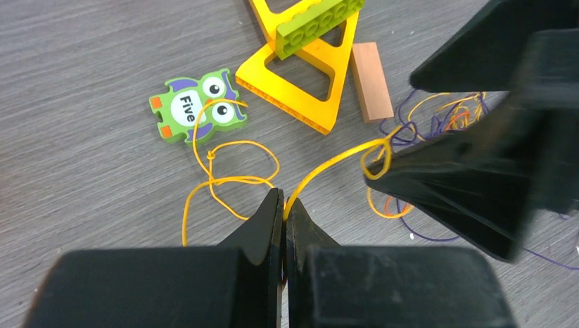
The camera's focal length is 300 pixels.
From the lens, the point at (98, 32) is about 26.0 cm away.
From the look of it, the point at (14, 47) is 24.7 cm from the camera.
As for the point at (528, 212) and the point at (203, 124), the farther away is the point at (203, 124).
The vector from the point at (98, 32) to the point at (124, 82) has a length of 5.0 cm.
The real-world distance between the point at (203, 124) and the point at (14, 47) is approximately 16.7 cm.
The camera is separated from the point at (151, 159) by 25.2 cm.
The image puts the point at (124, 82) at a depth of 25.7 cm.
